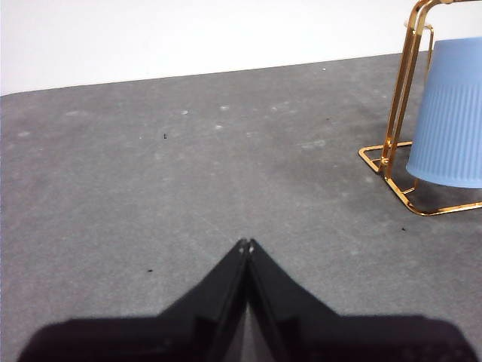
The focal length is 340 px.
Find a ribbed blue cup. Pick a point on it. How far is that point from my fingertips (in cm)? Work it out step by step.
Where the fingertips would meet: at (246, 250), depth ≈ 13.3 cm
Ribbed blue cup: at (446, 154), depth ≈ 26.6 cm
Forward = object depth − fingertip depth = 26.6 − 13.3 = 13.3 cm
Right of the fingertips ≈ 15.5 cm
Down from the fingertips ≈ -4.8 cm
Straight-line distance = √(forward² + right² + down²) = √(13.3² + 15.5² + (-4.8)²) = 21.0 cm
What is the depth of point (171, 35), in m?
0.65
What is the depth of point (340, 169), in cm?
38.3
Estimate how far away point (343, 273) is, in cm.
26.5
